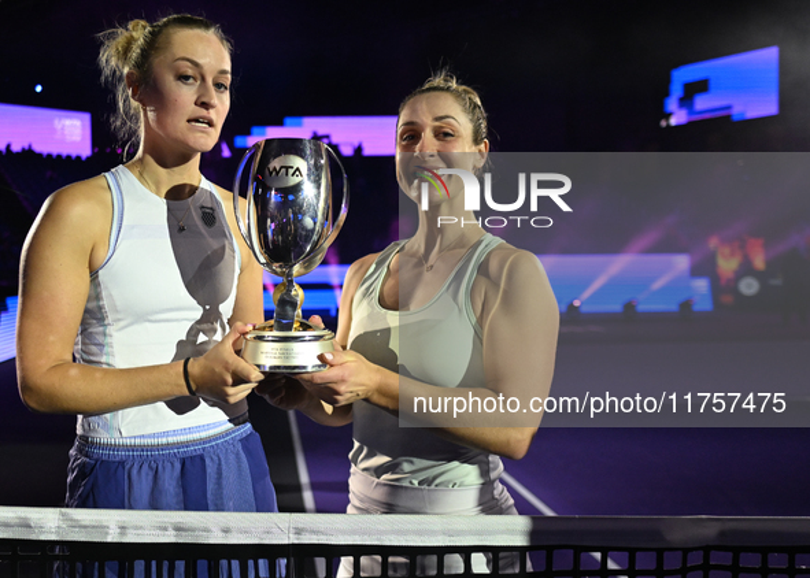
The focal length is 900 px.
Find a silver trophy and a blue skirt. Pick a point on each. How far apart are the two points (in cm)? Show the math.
Silver trophy: at (288, 243), depth ≈ 142.5 cm
Blue skirt: at (176, 475), depth ≈ 156.9 cm
Difference across the image ≈ 45.1 cm
Depth difference = 156.9 − 142.5 = 14.4 cm
Straight-line distance = √(difference across the image² + depth difference²) = √(45.1² + 14.4²) = 47.3 cm
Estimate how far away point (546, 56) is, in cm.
213.0
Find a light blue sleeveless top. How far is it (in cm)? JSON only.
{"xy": [159, 300], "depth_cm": 154.8}
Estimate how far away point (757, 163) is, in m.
2.32
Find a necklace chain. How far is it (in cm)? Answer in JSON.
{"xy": [152, 191], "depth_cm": 159.5}
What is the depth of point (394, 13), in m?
2.12
